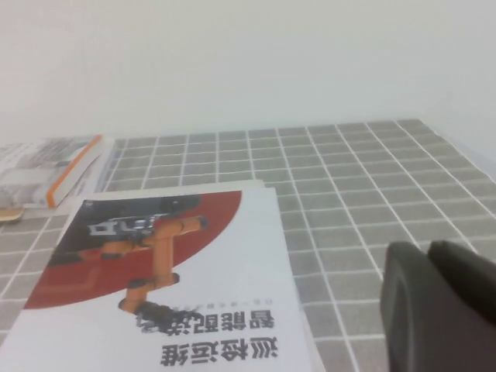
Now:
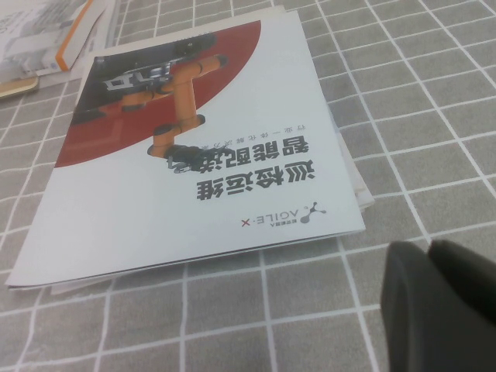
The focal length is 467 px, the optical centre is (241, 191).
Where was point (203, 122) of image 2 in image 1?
[177, 281]
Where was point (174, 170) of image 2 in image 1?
[142, 328]
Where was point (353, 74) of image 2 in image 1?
[319, 253]
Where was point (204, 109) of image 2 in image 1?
[180, 268]
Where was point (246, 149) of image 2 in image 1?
[215, 316]
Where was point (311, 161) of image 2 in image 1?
[275, 338]
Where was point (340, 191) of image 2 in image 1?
out of view
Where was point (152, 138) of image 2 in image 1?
[125, 291]
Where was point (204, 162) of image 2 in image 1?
[173, 324]
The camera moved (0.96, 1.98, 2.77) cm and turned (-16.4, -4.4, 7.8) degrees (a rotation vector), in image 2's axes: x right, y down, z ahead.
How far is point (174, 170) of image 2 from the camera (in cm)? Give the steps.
Same point in image 1: (142, 328)
Lens distortion: small
Corrected for the turn = (142, 328) rotated by (16.4, 4.4, -7.8) degrees = (192, 199)
Disparity in y = 199 - 170 = 29 px
Pixels from centre = 199 - 191 = 8 px
Depth = (focal length × move down - pixels from centre × move ahead) / disparity = (467 × 1.98 - 8 × 2.77) / 29 = (924.66 - 22.16) / 29 = 902.5 / 29 = 31.1 cm
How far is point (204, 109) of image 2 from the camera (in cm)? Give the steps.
Same point in image 1: (180, 268)
Lens distortion: small
Corrected for the turn = (180, 268) rotated by (16.4, 4.4, -7.8) degrees = (218, 139)
Disparity in y = 139 - 109 = 30 px
Pixels from centre = 139 - 191 = -52 px
Depth = (focal length × move down - pixels from centre × move ahead) / disparity = (467 × 1.98 - (-52) × 2.77) / 30 = (924.66 - (-144.04)) / 30 = 1068.7 / 30 = 35.6 cm
